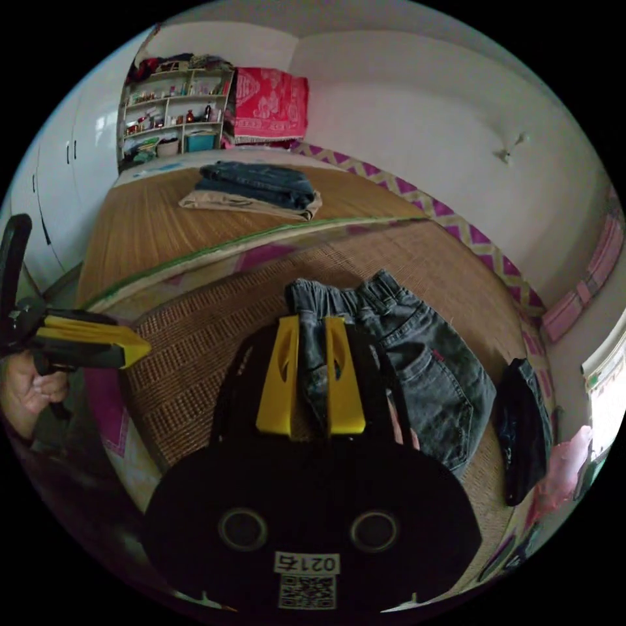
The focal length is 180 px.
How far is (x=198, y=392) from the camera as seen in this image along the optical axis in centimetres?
22.5

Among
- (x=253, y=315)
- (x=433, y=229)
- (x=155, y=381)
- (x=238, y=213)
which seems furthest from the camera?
(x=433, y=229)

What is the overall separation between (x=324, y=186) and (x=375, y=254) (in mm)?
709

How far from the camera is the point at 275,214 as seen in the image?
21.47 inches

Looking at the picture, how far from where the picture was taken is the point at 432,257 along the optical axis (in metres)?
0.766

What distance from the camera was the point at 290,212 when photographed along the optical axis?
1.823 ft

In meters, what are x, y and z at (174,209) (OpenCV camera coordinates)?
(-0.490, -0.378, 0.466)

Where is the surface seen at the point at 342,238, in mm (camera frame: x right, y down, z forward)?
(92, -266, 586)

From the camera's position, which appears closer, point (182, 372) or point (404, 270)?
point (182, 372)

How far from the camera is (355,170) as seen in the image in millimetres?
1708

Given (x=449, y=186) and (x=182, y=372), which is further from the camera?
(x=449, y=186)

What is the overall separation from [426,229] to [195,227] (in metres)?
1.356

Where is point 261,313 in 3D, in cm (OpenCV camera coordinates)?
(-9.8, -0.9, 33.3)

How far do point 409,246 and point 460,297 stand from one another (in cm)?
31.5

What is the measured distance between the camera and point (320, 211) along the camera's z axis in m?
0.676

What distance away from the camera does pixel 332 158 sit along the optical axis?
1784mm

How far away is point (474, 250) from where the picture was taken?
4.294ft

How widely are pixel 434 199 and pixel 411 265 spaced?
4.801ft

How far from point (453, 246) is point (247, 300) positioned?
1.470m

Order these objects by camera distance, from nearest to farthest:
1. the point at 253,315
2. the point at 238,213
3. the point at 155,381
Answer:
the point at 155,381 < the point at 253,315 < the point at 238,213

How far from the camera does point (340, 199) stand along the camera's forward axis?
0.864 meters

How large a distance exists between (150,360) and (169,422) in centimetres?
10.5

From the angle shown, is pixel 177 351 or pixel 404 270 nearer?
pixel 177 351
